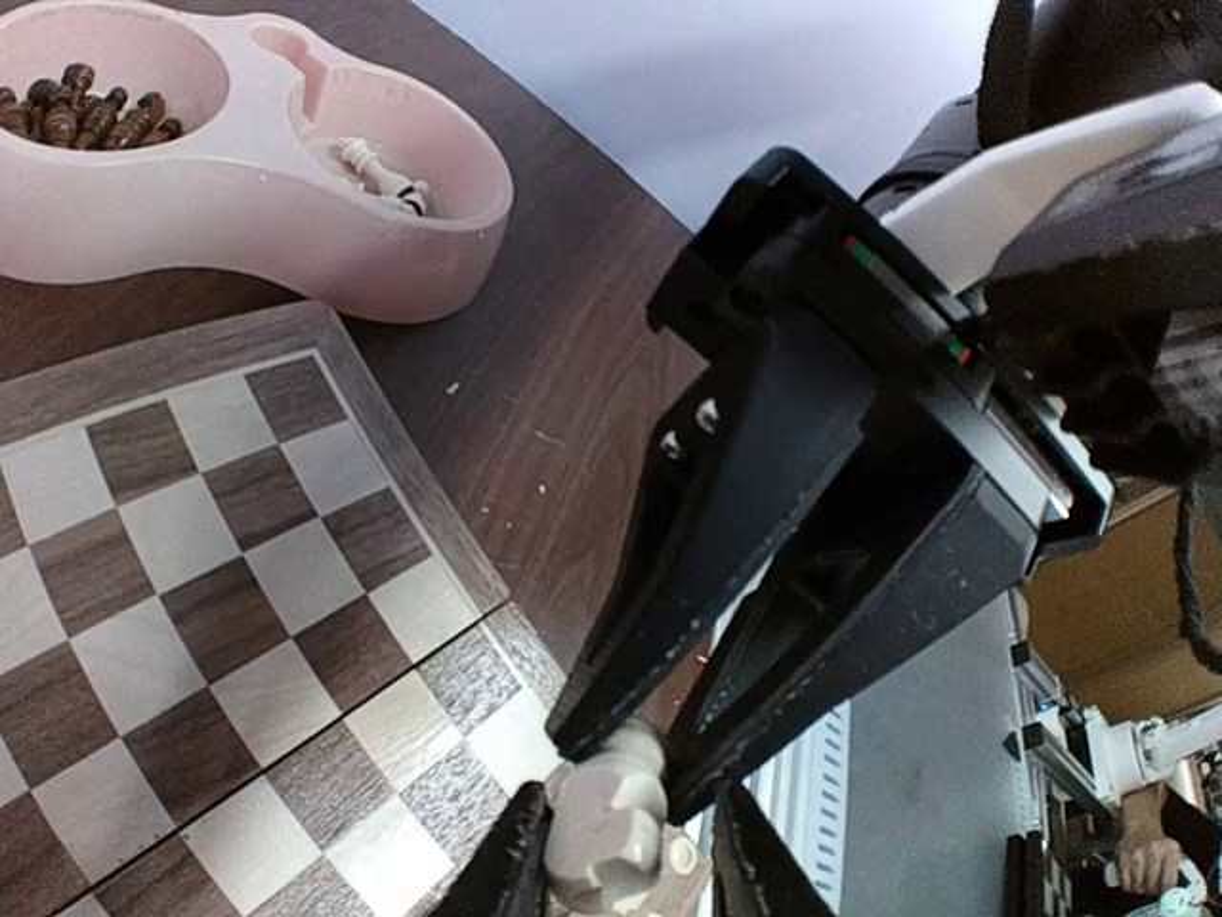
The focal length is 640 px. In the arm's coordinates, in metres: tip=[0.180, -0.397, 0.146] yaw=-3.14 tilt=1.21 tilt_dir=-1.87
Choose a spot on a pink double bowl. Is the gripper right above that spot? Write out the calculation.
Pink double bowl: pixel (249, 195)
Spot straight below the gripper: (634, 810)
Error right in the image ≈ -0.131 m
Error up in the image ≈ 0.203 m
Image right, in the arm's axes = (cos(yaw), sin(yaw)) = (cos(-3.14), sin(-3.14)) = (-1.000, -0.002)
Image up, in the arm's axes = (-sin(yaw), cos(yaw)) = (0.002, -1.000)
Move = error right * image right + error up * image up = -0.131 * (-1.000, -0.002) + 0.203 * (0.002, -1.000) = (0.131, -0.203) m
Goal = tip + move = (0.180, -0.397) + (0.131, -0.203) = (0.311, -0.600) m
Distance to move = sqrt(0.131^2 + (-0.203)^2) = 0.242 m
Lined up (within 0.02 m)? 0.242 >= 0.02, so no
